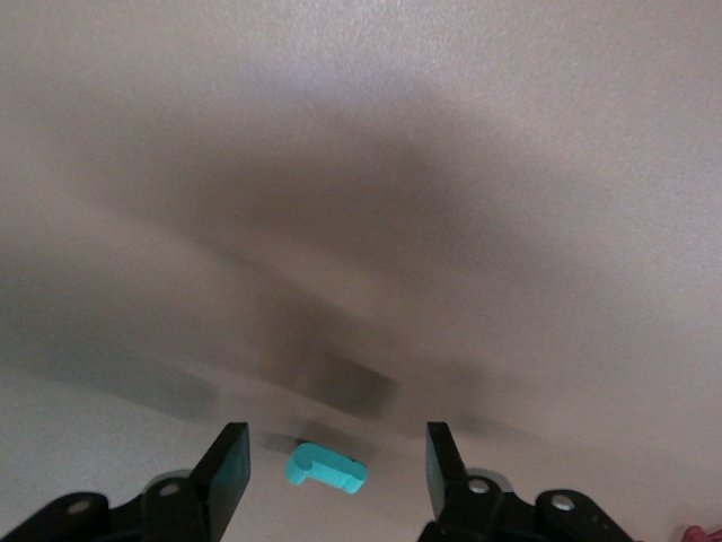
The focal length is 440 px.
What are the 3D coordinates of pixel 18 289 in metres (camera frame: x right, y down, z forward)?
(-0.119, 0.005, 0.149)

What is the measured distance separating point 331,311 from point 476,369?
6.1 centimetres

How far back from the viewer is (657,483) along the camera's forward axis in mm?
198

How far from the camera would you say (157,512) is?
102 millimetres

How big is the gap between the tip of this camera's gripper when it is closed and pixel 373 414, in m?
0.019

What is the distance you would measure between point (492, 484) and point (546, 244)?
0.260ft

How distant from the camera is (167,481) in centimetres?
11.3

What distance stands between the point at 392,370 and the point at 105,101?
129 millimetres

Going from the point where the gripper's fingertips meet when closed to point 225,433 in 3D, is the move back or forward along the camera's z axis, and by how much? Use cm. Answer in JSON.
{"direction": "back", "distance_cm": 1.9}

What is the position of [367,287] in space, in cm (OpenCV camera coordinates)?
(0.1, 0.4, 15.2)

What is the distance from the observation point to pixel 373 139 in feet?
0.434

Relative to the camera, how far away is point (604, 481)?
196 millimetres

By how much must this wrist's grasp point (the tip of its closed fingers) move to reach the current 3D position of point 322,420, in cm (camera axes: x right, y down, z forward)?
(-0.7, -0.4, 1.2)

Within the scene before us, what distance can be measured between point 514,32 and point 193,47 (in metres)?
0.090

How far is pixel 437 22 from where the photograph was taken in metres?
0.120

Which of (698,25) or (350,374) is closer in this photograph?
(698,25)

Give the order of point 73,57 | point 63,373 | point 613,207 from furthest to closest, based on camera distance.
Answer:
point 63,373 > point 613,207 > point 73,57

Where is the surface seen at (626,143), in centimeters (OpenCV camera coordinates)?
(8.1, -4.1, 13.5)

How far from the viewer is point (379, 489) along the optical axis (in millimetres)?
194

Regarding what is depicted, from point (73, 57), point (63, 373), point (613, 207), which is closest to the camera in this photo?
point (73, 57)

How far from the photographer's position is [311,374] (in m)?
0.167

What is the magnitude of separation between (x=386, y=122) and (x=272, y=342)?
0.283ft

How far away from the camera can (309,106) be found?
0.128 meters

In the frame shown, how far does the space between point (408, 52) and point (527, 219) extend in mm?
64

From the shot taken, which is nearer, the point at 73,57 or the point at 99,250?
the point at 73,57

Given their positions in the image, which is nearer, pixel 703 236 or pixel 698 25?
pixel 698 25

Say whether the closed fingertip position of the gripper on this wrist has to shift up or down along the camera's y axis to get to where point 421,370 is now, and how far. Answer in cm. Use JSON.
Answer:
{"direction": "up", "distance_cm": 2.6}
